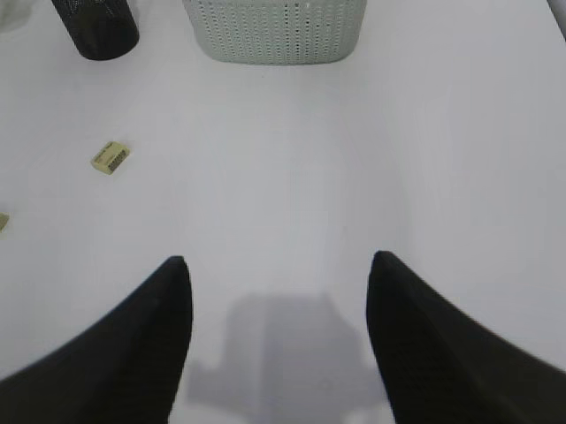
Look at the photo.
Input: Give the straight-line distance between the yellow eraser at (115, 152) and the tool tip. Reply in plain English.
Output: The fingertips are 351 mm from the yellow eraser at (115, 152).
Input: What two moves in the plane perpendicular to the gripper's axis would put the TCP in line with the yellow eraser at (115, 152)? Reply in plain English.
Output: The alignment correction needed for the yellow eraser at (115, 152) in the gripper's frame is 155 mm left and 64 mm down.
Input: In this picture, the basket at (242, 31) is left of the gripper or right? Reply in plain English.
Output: My answer: left.
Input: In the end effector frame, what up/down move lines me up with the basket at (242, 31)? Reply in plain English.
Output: I'd say 41 mm up.
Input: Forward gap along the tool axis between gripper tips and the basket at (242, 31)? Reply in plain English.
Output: Looks like 393 mm.
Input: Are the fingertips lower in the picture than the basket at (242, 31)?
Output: Yes.
